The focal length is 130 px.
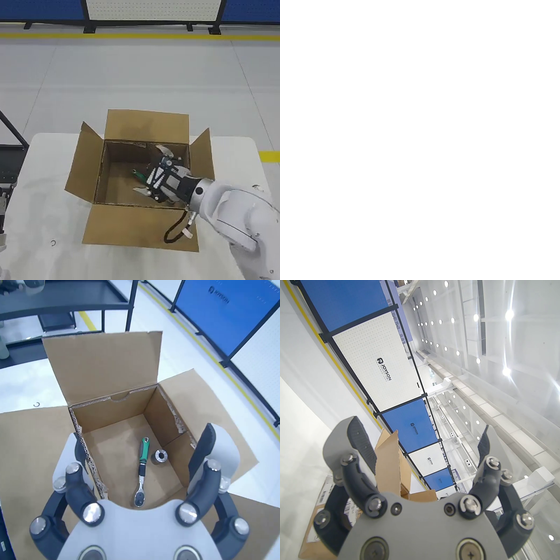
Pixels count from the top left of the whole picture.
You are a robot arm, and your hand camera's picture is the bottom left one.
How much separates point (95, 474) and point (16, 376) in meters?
0.492

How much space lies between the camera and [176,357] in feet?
5.684

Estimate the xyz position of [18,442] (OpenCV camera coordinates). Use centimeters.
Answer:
(-19.1, 3.5, 20.2)

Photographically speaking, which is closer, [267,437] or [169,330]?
[267,437]

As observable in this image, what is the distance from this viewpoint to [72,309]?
20.07 inches

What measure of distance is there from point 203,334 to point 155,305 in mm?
1071

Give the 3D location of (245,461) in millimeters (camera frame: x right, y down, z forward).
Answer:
(246, 100, 277)

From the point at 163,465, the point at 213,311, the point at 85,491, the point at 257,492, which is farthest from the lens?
the point at 213,311

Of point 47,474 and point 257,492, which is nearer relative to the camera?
point 47,474

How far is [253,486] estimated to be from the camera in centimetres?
112.7

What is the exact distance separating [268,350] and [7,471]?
2.461 metres

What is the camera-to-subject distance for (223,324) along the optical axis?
179.7 centimetres

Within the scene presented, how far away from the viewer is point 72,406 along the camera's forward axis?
27.4cm

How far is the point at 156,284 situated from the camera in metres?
2.330

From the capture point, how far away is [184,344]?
192.9 centimetres

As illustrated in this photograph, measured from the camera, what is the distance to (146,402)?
1.334ft

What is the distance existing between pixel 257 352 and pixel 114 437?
89.72 inches
